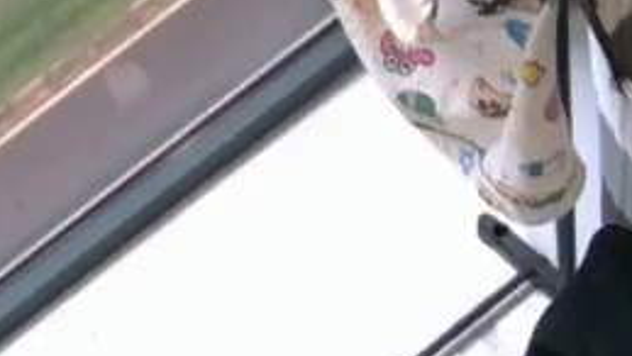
**Which object, point <323, 89> or point <401, 271>, has more distance to the camera?**
Point <323, 89>

**So how far away from us is point <223, 247> in this picture? Give it in feet. Round it.**
5 feet

**I'm checking: point <250, 49> further than 6.6 feet from the camera? (yes/no)**
No

**Depth of point <401, 235> from the viewer? Give it in feet. Round it.**
4 feet

**Along the viewing direction, how far away is point <296, 162>? Give it in feet. Round it.**
5 feet

**Tell me the distance from the camera to point <157, 128>. Give it in feet. Round it.**
5 feet

